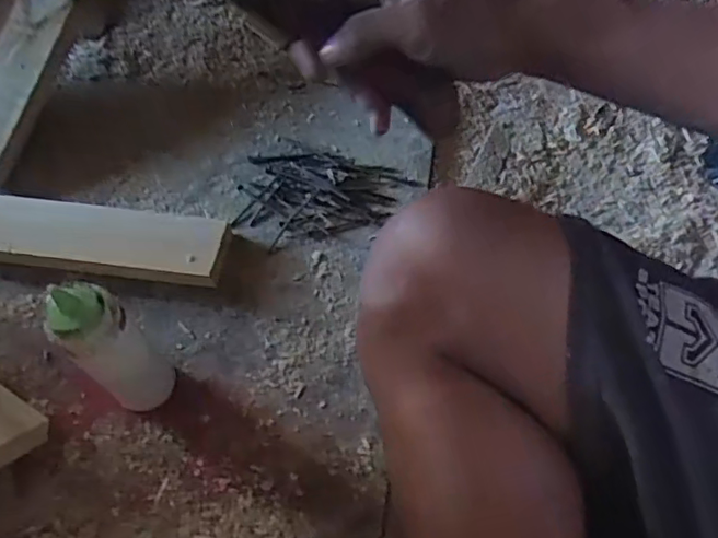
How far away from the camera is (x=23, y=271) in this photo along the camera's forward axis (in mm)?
670

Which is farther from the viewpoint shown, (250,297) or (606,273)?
(250,297)

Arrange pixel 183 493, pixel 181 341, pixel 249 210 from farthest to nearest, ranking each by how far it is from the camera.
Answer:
pixel 249 210
pixel 181 341
pixel 183 493

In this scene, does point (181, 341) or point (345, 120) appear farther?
point (345, 120)

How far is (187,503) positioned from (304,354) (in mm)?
163

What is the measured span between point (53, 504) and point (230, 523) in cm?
15.6

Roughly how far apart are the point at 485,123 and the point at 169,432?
477mm

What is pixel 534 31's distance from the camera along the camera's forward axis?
13.87 inches

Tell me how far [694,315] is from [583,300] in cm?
7.3

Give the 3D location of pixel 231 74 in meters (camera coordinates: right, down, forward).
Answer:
(-0.161, -0.245, 0.818)

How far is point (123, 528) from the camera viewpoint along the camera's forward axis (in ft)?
1.777

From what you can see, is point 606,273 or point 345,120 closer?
point 606,273

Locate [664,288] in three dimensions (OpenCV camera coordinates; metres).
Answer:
(0.191, 0.012, 0.406)

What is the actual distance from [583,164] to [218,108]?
443mm

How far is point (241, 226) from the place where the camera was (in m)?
0.688

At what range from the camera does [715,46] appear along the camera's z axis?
14.39 inches

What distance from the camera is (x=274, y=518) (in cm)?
53.6

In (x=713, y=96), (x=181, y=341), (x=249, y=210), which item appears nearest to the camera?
(x=713, y=96)

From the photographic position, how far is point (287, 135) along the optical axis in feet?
2.420

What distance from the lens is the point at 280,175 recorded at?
70.7cm

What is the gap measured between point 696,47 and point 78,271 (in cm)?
57.5

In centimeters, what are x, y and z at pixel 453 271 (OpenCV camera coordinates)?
(5.6, 0.2, 38.3)

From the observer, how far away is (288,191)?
0.698 metres
